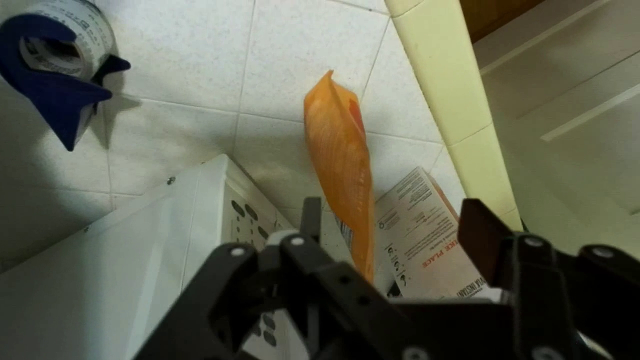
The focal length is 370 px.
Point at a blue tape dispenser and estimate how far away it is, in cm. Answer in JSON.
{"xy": [60, 85], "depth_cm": 23.7}
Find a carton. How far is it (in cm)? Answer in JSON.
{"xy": [425, 240], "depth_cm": 35.3}
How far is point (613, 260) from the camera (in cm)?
11.0
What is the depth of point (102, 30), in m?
0.25
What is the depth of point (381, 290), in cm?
52.4
